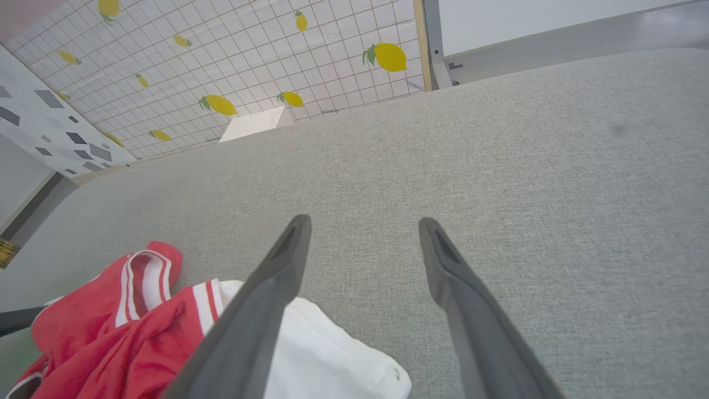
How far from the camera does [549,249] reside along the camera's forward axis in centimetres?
17.7

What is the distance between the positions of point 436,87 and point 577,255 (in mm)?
792

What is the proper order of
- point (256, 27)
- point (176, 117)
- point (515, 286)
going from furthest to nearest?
point (176, 117) > point (256, 27) > point (515, 286)

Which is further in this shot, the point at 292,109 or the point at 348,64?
the point at 292,109

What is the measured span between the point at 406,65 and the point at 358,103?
189mm

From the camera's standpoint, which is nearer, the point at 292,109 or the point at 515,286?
the point at 515,286

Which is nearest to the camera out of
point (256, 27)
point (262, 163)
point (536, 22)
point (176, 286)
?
point (176, 286)

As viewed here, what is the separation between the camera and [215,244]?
0.894 feet

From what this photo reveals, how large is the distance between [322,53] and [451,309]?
2.753 feet

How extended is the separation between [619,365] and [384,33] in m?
0.789

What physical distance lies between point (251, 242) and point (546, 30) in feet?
3.540

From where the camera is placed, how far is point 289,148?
1.154 feet

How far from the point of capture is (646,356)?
0.430 feet

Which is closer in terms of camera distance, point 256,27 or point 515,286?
point 515,286

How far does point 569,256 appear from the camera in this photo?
0.560 feet

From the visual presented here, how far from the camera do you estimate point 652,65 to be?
26.1cm

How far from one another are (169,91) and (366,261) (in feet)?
3.411

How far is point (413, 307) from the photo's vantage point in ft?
0.586

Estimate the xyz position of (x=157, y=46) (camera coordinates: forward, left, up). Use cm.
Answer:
(79.1, 58.9, 45.2)

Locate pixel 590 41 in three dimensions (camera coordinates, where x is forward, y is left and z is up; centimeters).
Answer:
(84.7, -75.9, 50.4)

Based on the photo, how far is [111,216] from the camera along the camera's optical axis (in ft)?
1.256

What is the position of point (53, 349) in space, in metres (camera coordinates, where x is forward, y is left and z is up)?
(0.187, 0.223, -0.112)

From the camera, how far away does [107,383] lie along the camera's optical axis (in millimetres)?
159
